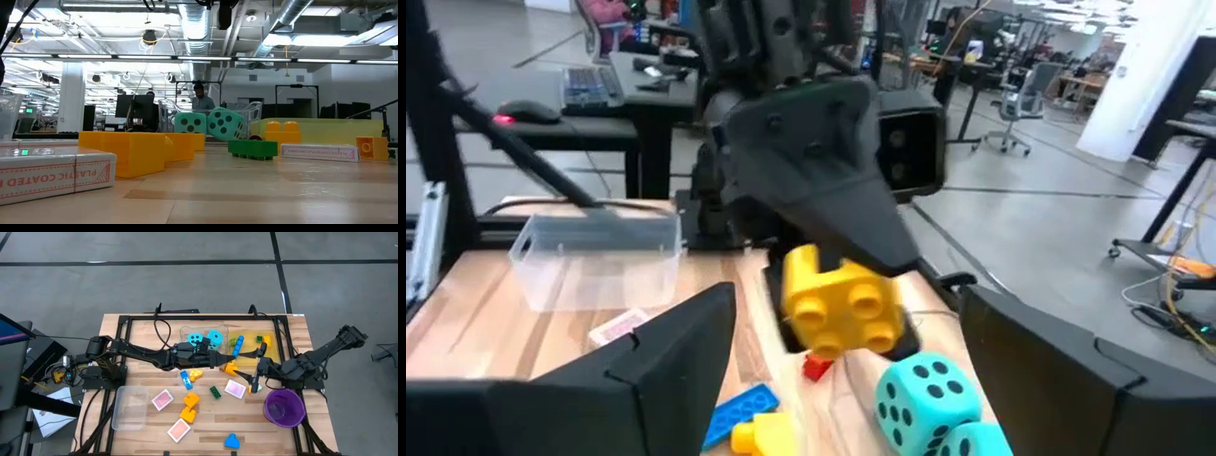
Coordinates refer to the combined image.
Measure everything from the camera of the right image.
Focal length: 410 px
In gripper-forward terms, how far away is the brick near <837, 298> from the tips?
0.9 cm
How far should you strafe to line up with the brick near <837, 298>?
0.3 cm left
